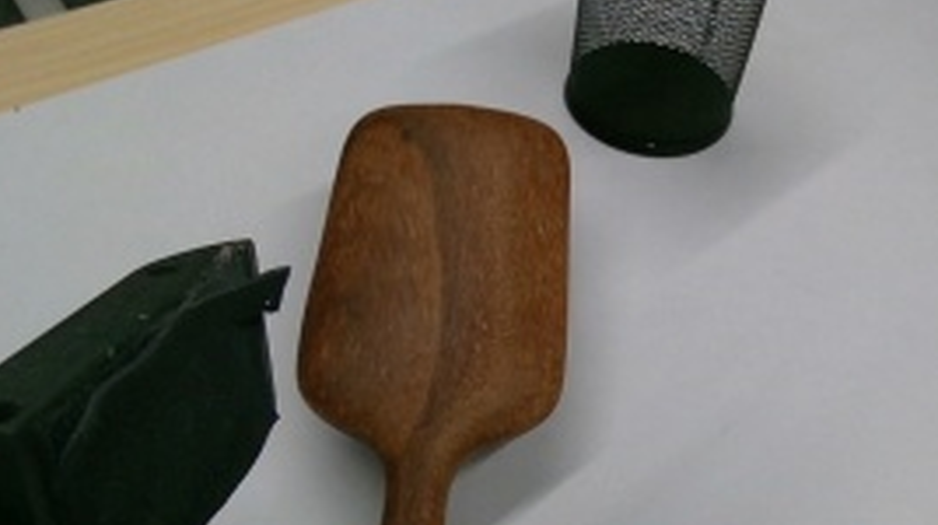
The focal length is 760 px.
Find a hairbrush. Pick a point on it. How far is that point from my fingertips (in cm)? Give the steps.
Where the fingertips would meet: pixel (652, 283), depth: about 11.2 cm
Hairbrush: pixel (439, 285), depth: about 23.9 cm
Forward = object depth - fingertip depth = 23.9 - 11.2 = 12.7 cm
Right of the fingertips: about -5.5 cm
Down from the fingertips: about 0.3 cm
Total distance = sqrt(forward^2 + right^2 + down^2) = sqrt(12.7^2 + (-5.5)^2 + 0.3^2) = 13.8 cm
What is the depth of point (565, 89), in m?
0.373
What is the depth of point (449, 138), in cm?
27.1
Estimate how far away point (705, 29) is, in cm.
30.4
